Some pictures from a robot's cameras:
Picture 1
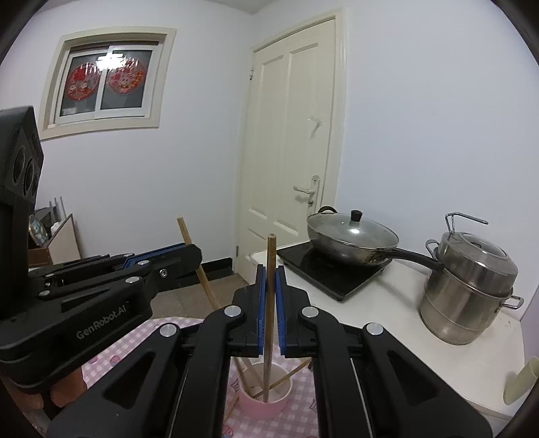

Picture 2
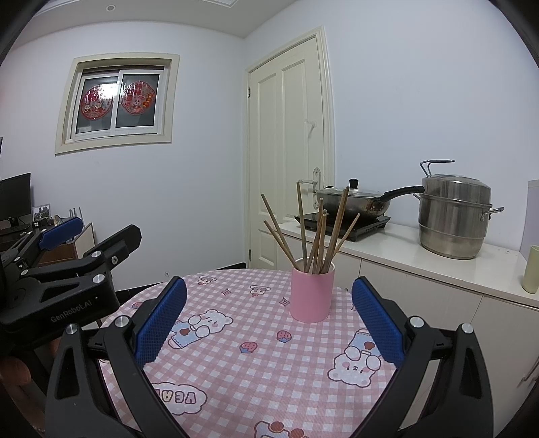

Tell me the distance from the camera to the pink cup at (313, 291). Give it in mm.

The depth is 342 millimeters.

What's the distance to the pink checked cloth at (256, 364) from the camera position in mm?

About 257 millimeters from the camera.

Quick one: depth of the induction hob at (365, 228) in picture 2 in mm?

That's 640 millimeters.

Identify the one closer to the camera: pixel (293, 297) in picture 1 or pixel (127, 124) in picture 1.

The closer one is pixel (293, 297) in picture 1.

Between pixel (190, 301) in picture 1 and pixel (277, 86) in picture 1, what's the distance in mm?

I get 1690 millimeters.

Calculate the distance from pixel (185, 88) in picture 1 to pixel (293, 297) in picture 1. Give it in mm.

roughly 1665 millimeters

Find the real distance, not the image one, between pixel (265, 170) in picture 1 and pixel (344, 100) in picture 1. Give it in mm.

Close to 723 millimeters.

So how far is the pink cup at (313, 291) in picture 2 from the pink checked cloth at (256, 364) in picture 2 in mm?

Around 156 millimeters, point to point.

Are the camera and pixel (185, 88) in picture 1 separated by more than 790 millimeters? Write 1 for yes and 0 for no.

1

